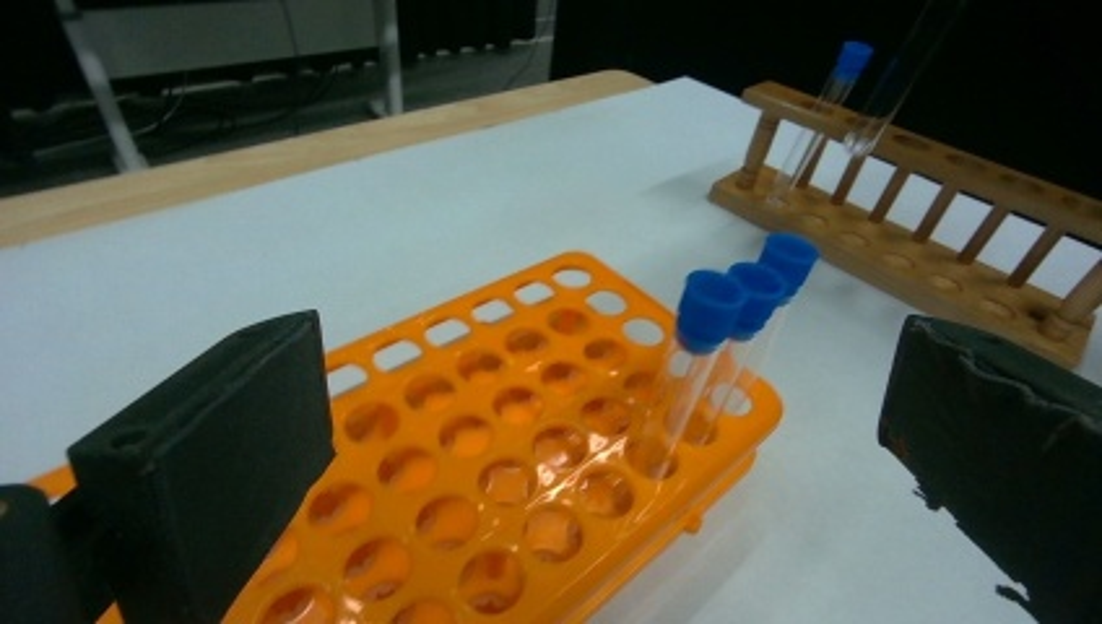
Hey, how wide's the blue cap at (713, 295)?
1.4 centimeters.

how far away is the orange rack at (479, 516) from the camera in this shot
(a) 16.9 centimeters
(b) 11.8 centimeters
a

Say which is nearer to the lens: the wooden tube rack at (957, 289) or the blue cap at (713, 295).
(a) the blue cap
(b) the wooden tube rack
a

